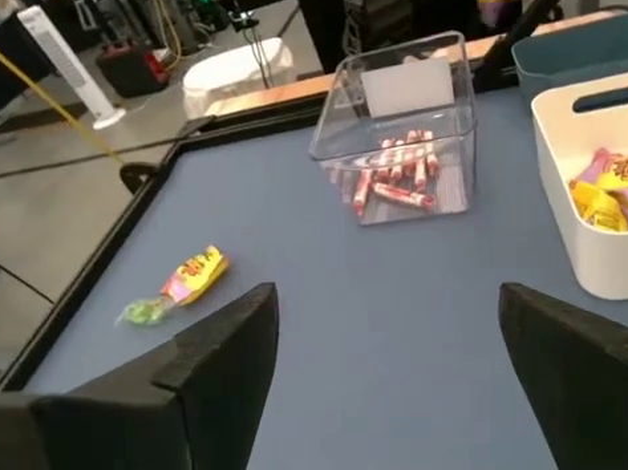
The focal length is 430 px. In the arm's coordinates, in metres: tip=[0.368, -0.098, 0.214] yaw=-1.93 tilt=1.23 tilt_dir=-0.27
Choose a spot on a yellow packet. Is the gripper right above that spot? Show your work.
Yellow packet: at (599, 206)
Going straight down, the gripper lands: below the image
Offset right in the image ≈ 0.150 m
Offset up in the image ≈ 0.201 m
Image right, in the arm's axes = (cos(yaw), sin(yaw)) = (cos(-1.93), sin(-1.93)) = (-0.352, -0.936)
Image up, in the arm's axes = (-sin(yaw), cos(yaw)) = (0.936, -0.352)
Move = offset right × image right + offset up × image up = 0.150 × (-0.352, -0.936) + 0.201 × (0.936, -0.352) = (0.135, -0.211) m
Target = tip + move = (0.368, -0.098) + (0.135, -0.211) = (0.503, -0.309) m
Length of the move = √(0.135² + (-0.211)²) = 0.250 m
Lined up (within 0.02 m)? 0.250 ≥ 0.02, so no
